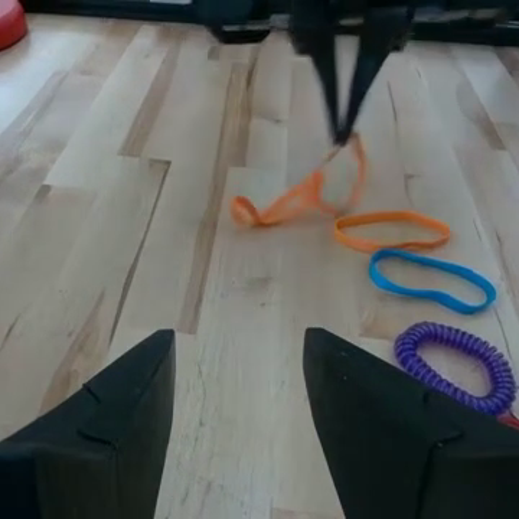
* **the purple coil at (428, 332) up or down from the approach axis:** Down
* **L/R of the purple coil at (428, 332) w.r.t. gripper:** Right
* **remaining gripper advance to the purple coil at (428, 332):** 0.126 meters
